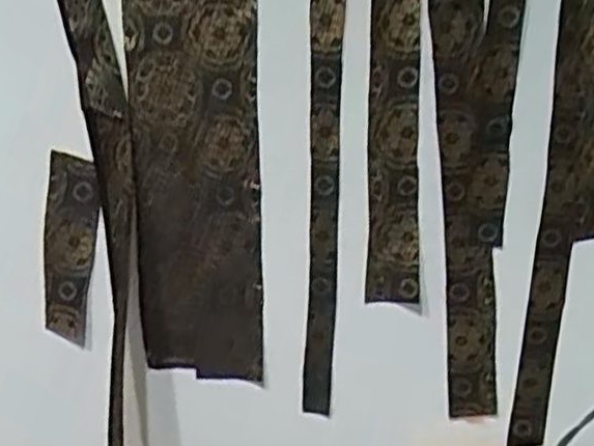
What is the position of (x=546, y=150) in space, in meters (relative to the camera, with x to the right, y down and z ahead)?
(0.230, -0.066, 0.744)

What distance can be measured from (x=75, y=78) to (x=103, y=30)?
0.156 feet

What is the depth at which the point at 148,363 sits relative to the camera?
2.490ft

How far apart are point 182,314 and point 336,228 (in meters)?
0.163

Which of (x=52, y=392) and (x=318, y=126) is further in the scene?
(x=52, y=392)

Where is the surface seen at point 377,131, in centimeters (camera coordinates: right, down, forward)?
(7.4, -8.4, 74.2)

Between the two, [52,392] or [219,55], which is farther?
[52,392]

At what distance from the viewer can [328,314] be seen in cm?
74.6

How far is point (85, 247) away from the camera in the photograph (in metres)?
0.735

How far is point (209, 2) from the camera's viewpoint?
67.0cm

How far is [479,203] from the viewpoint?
728mm

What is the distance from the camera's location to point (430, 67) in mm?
724

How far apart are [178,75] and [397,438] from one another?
39.3 centimetres

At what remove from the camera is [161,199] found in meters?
0.726

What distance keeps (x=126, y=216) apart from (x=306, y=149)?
173mm

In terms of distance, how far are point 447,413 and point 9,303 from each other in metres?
0.435

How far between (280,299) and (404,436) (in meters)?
0.178

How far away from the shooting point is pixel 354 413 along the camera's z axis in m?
0.775

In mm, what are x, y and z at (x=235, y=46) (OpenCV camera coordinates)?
(-52, -151, 687)

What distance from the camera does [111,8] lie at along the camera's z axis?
68.9 centimetres
